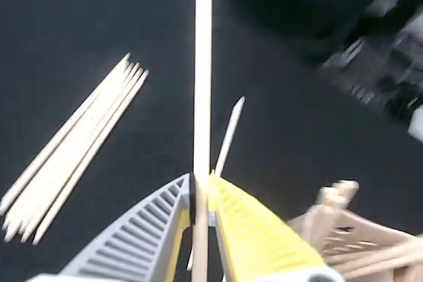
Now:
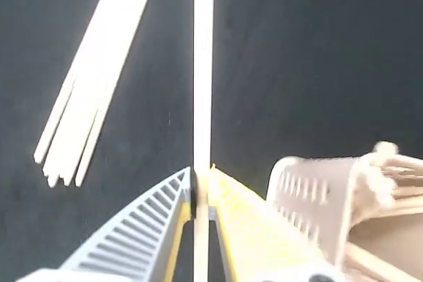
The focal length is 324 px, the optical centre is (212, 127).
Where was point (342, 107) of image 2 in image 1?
[293, 190]
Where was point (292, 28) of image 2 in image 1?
[256, 120]
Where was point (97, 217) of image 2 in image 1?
hidden
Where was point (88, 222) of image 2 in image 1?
hidden
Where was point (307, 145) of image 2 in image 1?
hidden
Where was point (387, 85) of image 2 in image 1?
[330, 178]
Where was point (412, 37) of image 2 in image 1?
[349, 143]
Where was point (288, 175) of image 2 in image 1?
hidden
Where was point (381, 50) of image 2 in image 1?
[325, 149]
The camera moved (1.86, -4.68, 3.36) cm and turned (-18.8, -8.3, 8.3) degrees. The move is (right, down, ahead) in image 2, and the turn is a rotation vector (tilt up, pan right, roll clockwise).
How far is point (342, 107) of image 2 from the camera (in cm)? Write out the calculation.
In image 1: (293, 190)
Lens distortion: small
With the camera's turn undone = (293, 190) rotated by (18.8, 8.3, -8.3) degrees = (346, 67)
Parallax in y = 67 - 107 = -40 px
Pixels from centre = 67 - 127 = -60 px
Depth = (focal length * move down - pixels from centre * move ahead) / parallax = (324 * (-4.68) - (-60) * 3.36) / (-40) = (-1516.32 - (-201.6)) / (-40) = -1314.72 / (-40) = 32.9 cm
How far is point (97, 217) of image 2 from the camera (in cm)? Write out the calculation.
In image 1: hidden, so can't triangulate
Estimated depth ~ 29.7 cm
